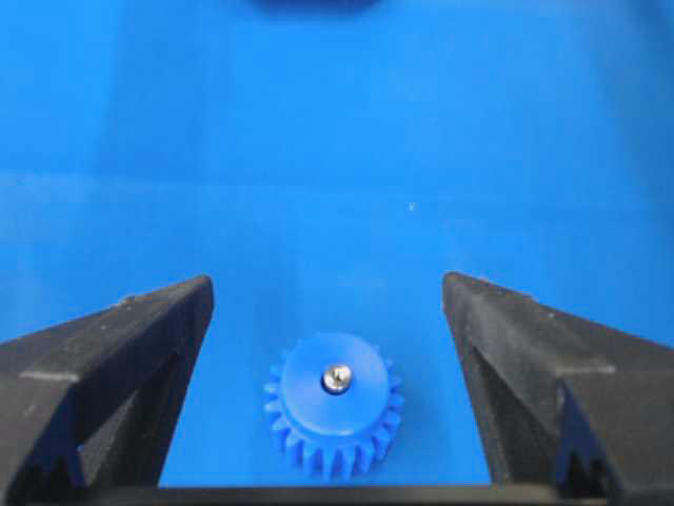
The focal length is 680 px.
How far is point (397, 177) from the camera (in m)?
0.424
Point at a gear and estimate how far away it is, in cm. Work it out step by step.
Position in the image: (333, 406)
Opposite edges: (279, 449), (390, 362)
Size in the image = sqrt((390 - 279)**2 + (449 - 362)**2) = 141 px
True size ~ 6.6 cm
Distance from the camera = focal length * true size / size in the image = 680 * 6.6 / 141 = 31.8 cm
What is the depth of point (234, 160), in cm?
42.5
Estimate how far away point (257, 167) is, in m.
0.423
